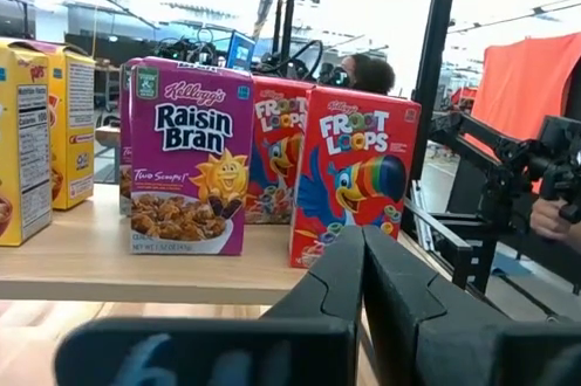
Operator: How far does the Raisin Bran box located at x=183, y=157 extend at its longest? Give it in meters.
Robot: ~0.128 meters
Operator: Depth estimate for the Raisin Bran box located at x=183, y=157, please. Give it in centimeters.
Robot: ~24.9 centimeters
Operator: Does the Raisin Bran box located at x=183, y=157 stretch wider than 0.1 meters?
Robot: no
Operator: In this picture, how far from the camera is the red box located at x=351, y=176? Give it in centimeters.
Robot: ~25.7 centimeters
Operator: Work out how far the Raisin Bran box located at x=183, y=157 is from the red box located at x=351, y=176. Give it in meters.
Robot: ~0.112 meters
